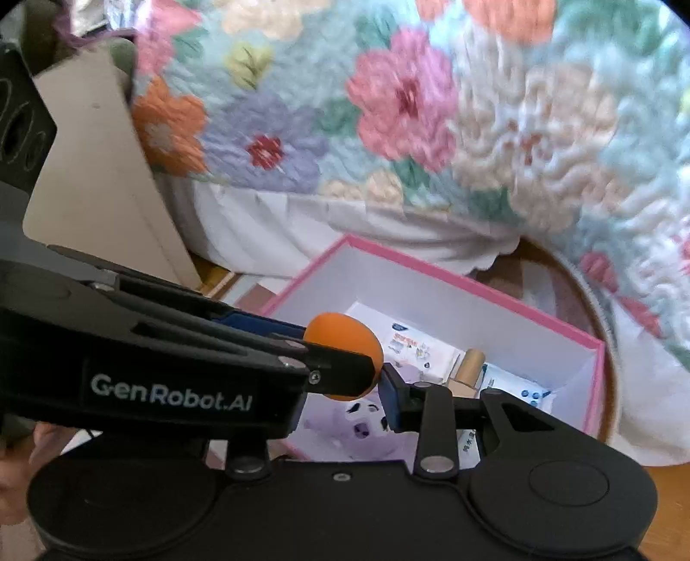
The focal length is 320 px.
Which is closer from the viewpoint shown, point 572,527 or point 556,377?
point 572,527

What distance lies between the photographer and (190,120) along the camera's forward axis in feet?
1.070

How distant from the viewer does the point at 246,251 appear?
1.466 feet

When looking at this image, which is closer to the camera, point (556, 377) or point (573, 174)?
point (573, 174)

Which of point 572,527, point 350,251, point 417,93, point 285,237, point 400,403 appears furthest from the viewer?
point 285,237

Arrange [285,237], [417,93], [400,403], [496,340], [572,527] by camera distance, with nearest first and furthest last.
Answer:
[572,527], [400,403], [417,93], [496,340], [285,237]

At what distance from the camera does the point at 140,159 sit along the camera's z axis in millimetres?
302

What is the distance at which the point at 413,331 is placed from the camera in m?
0.364

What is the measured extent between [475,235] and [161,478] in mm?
345

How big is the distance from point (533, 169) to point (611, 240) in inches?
2.99

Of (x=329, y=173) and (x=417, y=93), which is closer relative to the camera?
(x=417, y=93)

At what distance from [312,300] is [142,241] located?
0.781 feet

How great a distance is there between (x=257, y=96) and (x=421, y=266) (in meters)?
0.256

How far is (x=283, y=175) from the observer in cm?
36.9

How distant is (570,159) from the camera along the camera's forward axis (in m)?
0.154

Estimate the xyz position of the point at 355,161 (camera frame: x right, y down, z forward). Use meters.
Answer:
(0.016, -0.156, 0.341)

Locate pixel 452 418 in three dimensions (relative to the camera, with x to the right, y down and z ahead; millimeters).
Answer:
(28, 30, 75)

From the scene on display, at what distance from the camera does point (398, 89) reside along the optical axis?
26.2 centimetres

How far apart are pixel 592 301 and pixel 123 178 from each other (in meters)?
0.494

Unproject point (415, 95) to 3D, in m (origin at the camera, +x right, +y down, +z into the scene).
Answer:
(0.068, -0.187, 0.248)

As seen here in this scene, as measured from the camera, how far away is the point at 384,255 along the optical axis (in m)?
0.321

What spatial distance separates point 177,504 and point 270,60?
0.374 metres

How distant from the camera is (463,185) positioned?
0.265 metres
